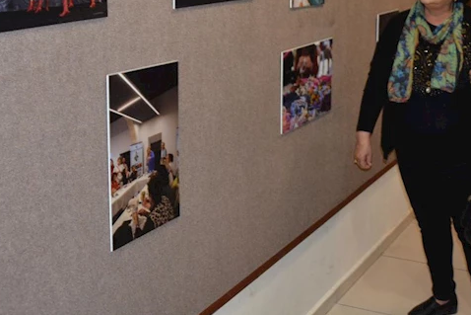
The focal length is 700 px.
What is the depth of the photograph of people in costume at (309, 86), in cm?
259.6
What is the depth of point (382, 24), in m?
3.301
